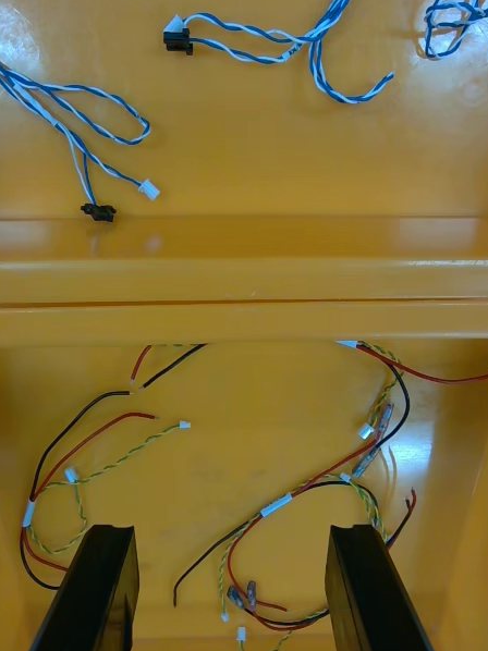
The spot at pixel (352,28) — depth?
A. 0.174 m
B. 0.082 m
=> A.
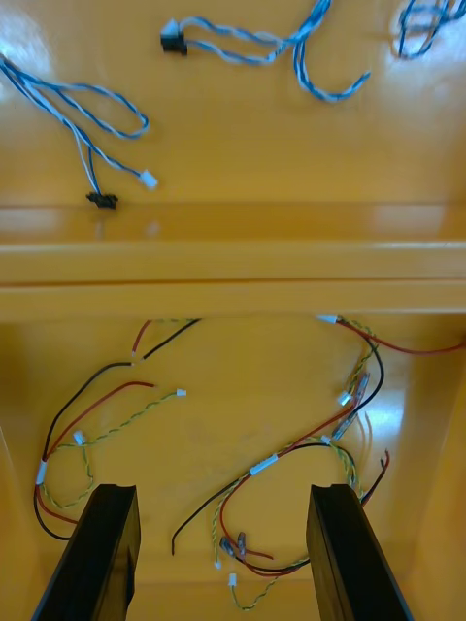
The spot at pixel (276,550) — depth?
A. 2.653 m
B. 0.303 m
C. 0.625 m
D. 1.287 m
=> B.
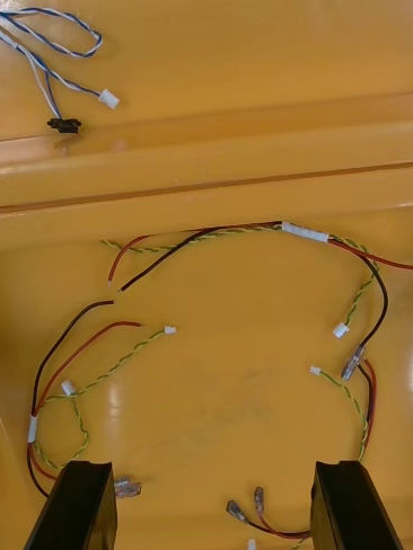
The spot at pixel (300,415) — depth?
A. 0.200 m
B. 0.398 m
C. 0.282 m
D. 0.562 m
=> C.
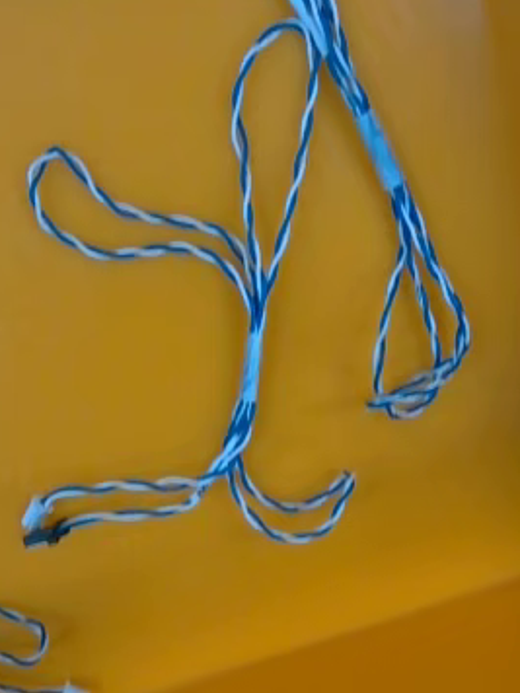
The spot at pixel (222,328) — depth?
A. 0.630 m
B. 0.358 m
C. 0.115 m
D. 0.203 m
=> D.
